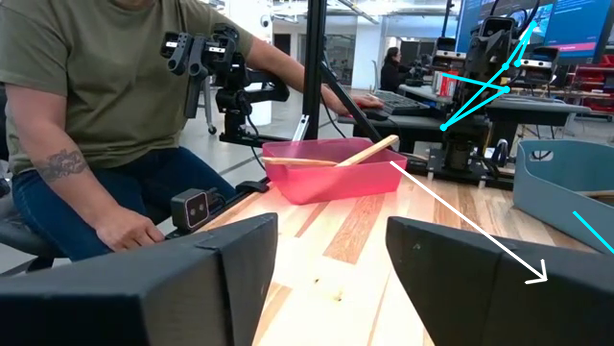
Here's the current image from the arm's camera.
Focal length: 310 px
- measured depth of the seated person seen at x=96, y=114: 65 cm.
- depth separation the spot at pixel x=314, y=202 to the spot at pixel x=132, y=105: 13 cm.
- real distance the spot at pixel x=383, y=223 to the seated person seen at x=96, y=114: 62 cm.
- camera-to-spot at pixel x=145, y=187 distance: 76 cm.
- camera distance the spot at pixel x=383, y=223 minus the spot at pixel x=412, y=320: 19 cm.
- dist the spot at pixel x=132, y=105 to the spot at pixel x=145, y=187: 20 cm.
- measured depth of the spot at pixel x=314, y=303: 33 cm.
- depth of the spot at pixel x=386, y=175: 60 cm.
